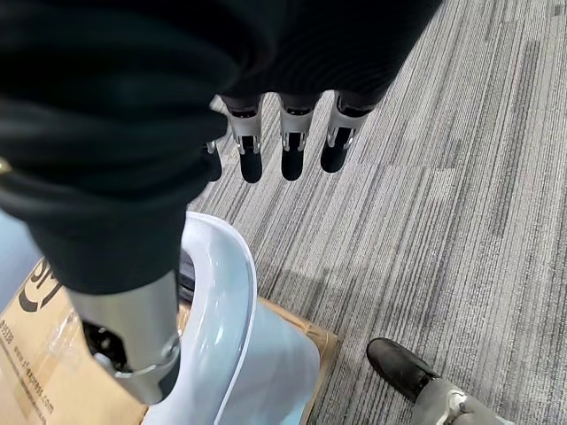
When you look at this picture and think about how far things are from the camera, which would you say is nearer, pixel (68, 120) or pixel (477, 199)? Answer: pixel (68, 120)
49 cm: is pixel (376, 238) farther than that from the camera? True or false? Answer: True
I need to know: is pixel (510, 310) over 92 cm from the camera? True or false? Answer: False
